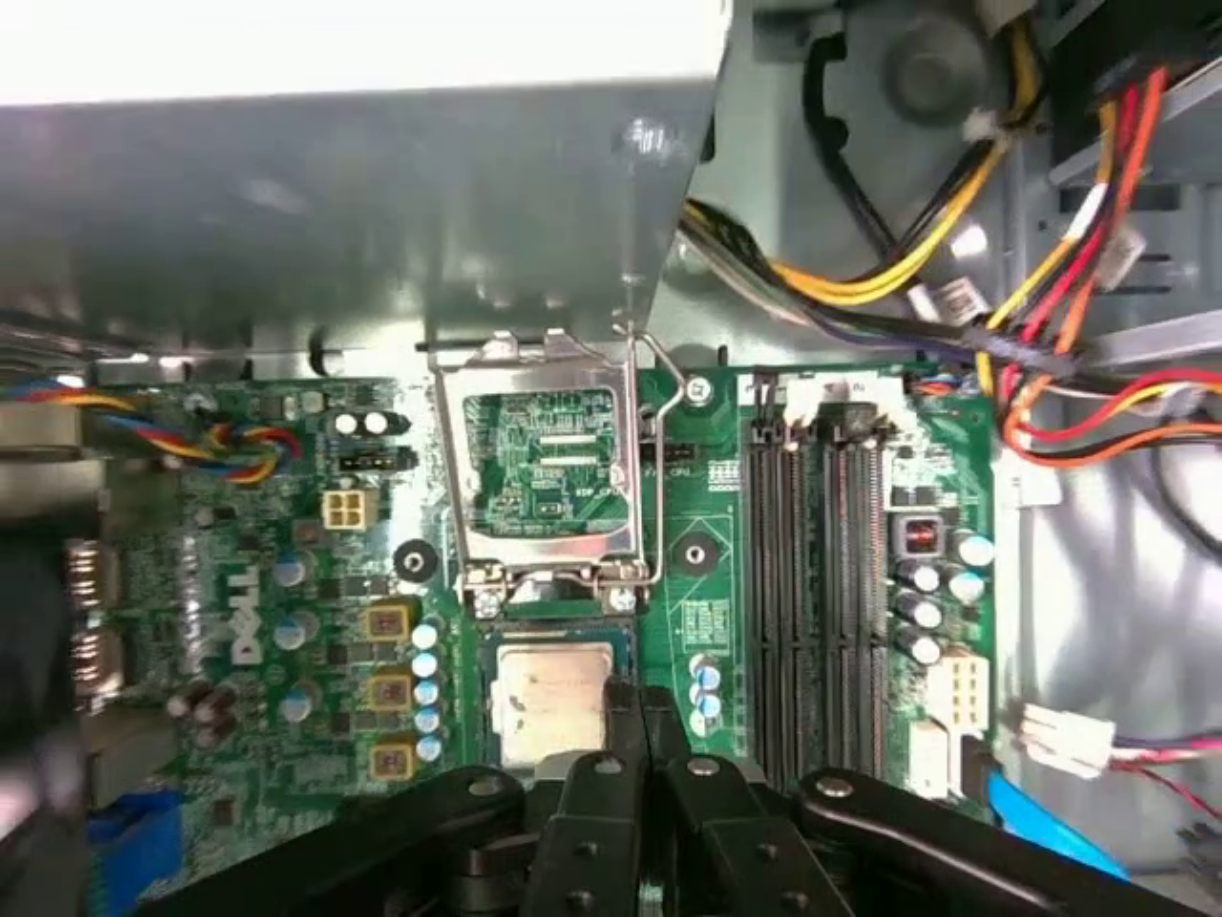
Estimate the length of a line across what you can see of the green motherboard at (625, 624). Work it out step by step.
True size ≈ 23.5 cm
Edges: (125, 640), (992, 614)
Apparent size = sqrt((992 - 125)^2 + (640 - 614)^2) = 867 px
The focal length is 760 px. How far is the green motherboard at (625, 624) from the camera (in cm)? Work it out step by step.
Depth = focal length * true size / apparent size = 760 * 23.5 / 867 = 20.6 cm
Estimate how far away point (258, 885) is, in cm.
8.0
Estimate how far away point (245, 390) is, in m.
0.201
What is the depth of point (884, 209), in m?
0.210
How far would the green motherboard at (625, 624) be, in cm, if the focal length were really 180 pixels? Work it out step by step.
Depth = focal length * true size / apparent size = 180 * 23.5 / 867 = 4.9 cm
